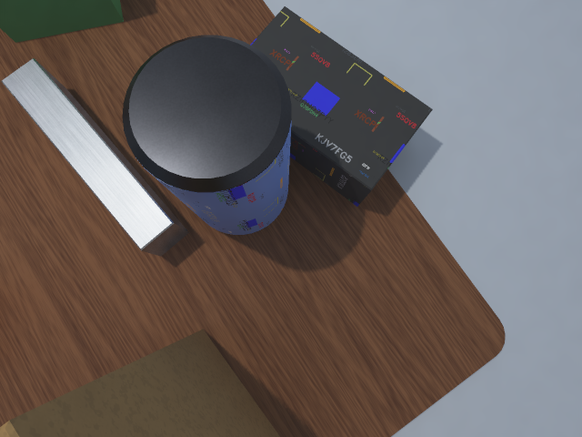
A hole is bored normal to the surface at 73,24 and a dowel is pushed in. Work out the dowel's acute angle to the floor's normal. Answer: ~90 deg
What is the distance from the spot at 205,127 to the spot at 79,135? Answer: ~12.9 centimetres
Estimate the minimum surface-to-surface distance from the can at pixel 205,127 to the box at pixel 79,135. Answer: ~1.3 centimetres
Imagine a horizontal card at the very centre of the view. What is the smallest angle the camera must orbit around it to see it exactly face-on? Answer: ~11 deg
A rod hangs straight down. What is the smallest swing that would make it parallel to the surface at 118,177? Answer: ~90 deg
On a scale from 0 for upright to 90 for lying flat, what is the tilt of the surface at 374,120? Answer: ~90 deg
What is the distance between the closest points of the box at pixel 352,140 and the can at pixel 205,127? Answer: ~0.6 centimetres
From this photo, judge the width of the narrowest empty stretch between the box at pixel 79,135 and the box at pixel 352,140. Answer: ~7.6 centimetres
